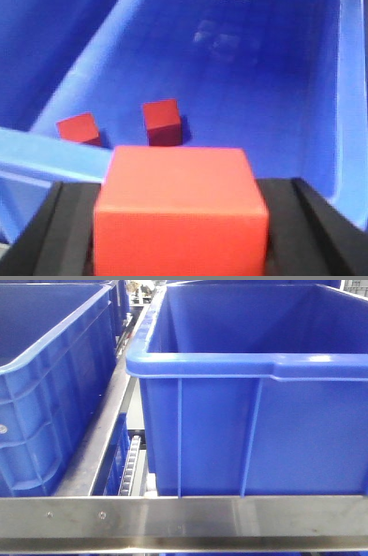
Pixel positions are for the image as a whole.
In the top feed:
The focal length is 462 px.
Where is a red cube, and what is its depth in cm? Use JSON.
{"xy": [180, 236], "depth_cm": 8.5}
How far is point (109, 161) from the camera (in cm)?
25.6
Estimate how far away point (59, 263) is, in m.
0.079
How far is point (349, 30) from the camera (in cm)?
35.0
